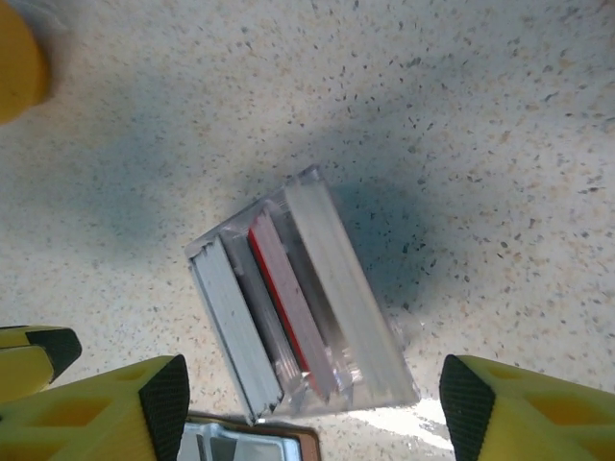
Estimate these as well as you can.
Estimate how far from the lens the surface at x=422, y=201 is. Answer in cm.
19.7 centimeters
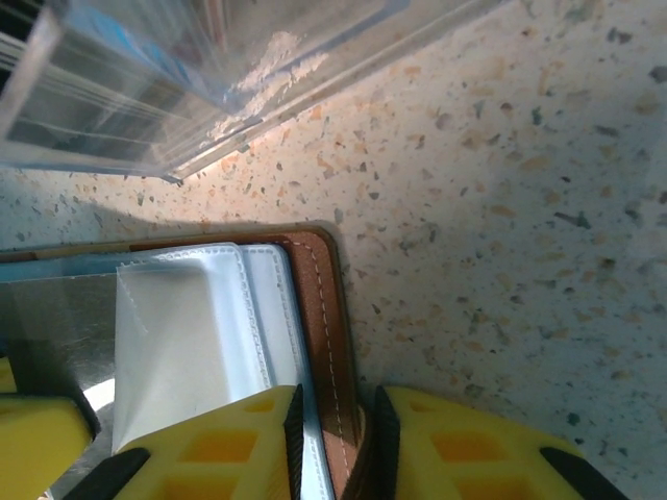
Estimate how far from the lens the surface at x=512, y=443 is. Answer in cm.
6.4 centimeters
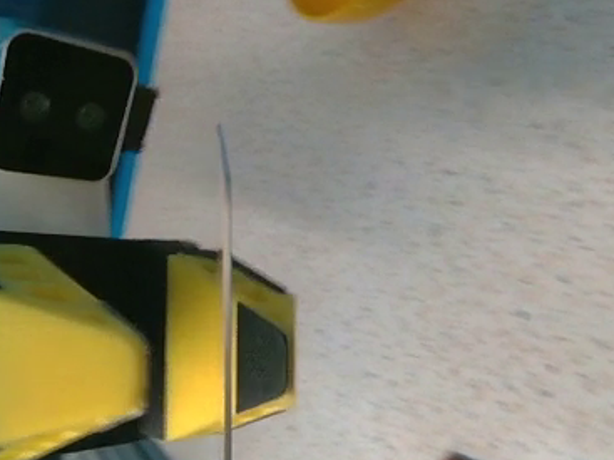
Estimate how far from the lens the surface at x=245, y=372 is. Answer in cm.
16.5 centimeters
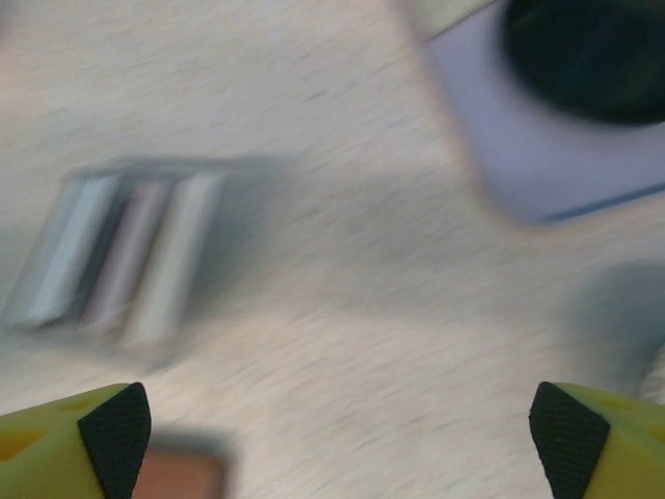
Estimate how far from the lens the surface at x=443, y=234 is. Answer in cm.
27.1 centimeters
